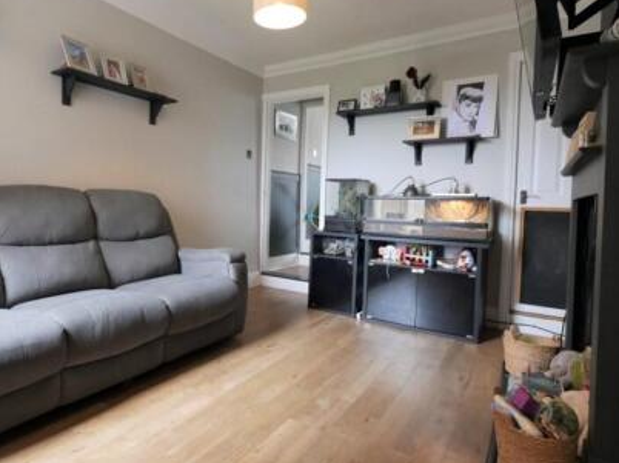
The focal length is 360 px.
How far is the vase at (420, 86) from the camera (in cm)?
313.3
